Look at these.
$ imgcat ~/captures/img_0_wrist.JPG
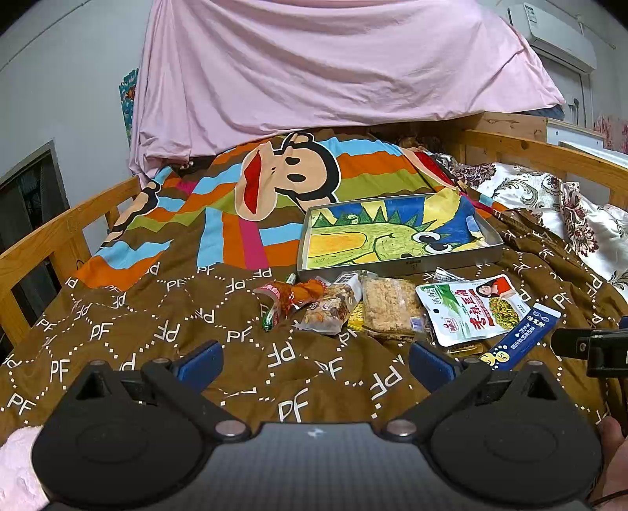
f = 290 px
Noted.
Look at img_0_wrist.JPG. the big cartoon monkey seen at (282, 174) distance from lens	737 mm.
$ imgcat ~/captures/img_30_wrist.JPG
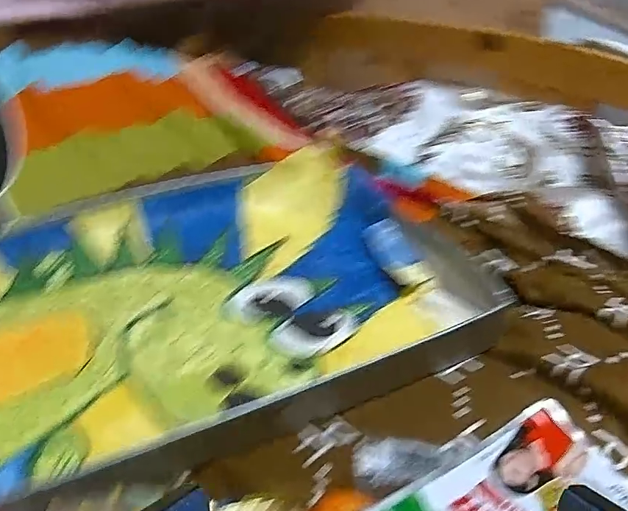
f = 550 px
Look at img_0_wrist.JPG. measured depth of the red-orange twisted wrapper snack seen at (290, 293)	401 mm.
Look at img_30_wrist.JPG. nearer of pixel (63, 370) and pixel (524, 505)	Pixel (524, 505).
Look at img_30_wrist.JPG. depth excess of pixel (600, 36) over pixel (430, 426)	398 mm.
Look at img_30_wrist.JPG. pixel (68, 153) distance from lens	485 mm.
